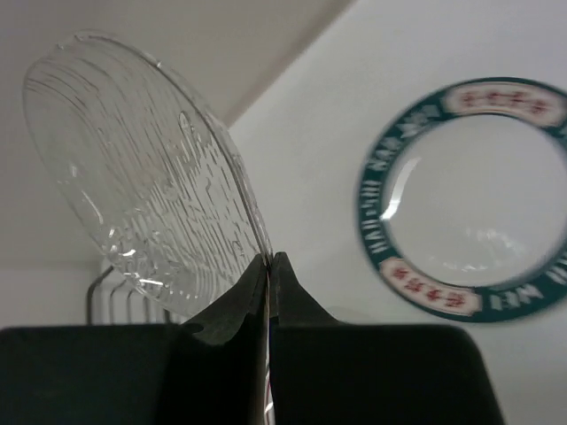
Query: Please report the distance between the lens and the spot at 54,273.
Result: I'd say 83.2 cm.
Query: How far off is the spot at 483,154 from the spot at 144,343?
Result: It comes to 32.2 cm.
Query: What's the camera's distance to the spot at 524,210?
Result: Its depth is about 26.6 cm.
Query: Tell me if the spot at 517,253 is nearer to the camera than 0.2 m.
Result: no
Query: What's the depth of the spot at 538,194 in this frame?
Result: Depth: 26.1 cm.
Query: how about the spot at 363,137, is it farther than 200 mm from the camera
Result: yes
